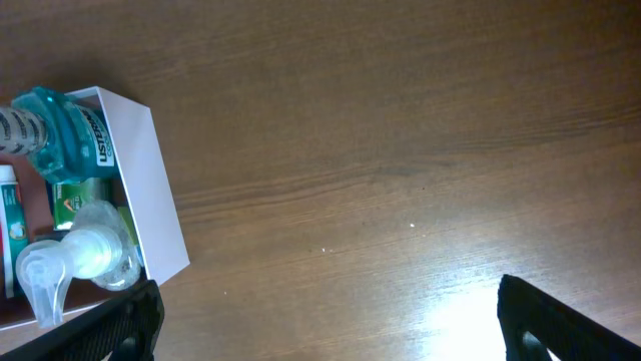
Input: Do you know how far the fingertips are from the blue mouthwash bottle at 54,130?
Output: About 26.0 centimeters from the blue mouthwash bottle at 54,130.
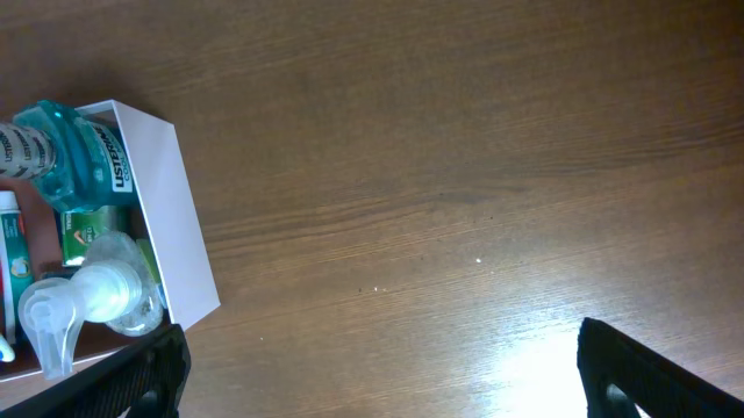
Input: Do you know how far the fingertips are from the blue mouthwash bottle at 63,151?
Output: About 26.0 centimeters from the blue mouthwash bottle at 63,151.
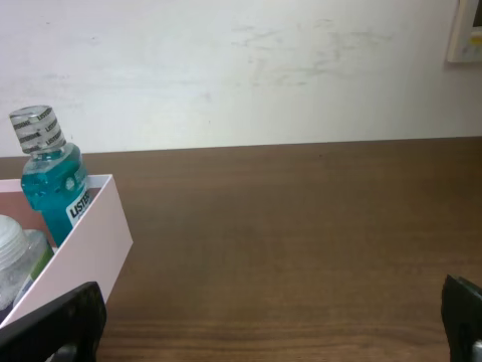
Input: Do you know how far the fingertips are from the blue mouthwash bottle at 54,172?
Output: About 24.7 centimeters from the blue mouthwash bottle at 54,172.
